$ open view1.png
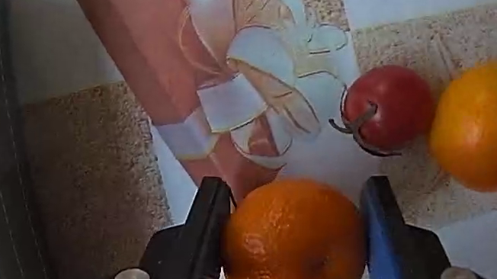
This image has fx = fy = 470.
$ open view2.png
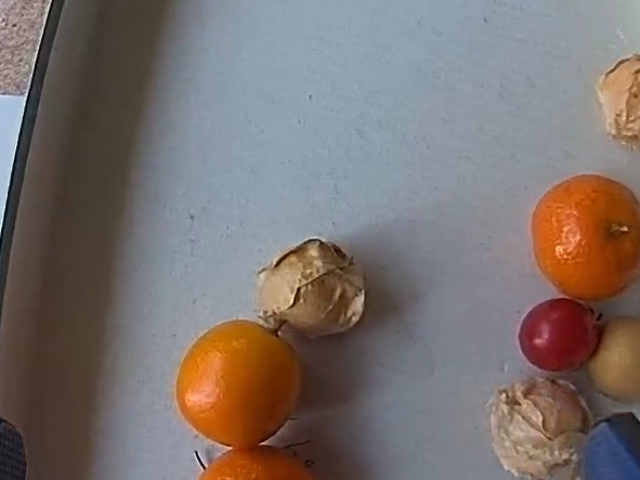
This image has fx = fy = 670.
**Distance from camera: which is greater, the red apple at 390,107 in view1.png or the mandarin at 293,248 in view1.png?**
Of the red apple at 390,107 in view1.png and the mandarin at 293,248 in view1.png, the more remote from the camera is the red apple.

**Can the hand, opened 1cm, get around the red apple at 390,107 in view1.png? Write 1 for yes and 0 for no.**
0

